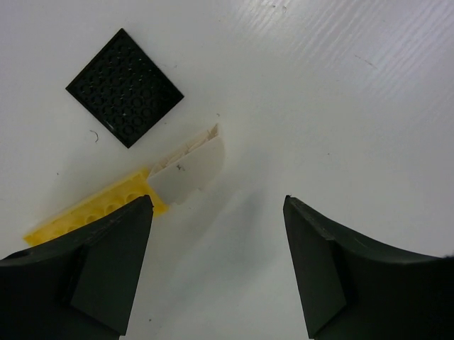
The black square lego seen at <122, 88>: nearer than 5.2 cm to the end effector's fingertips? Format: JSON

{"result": false}

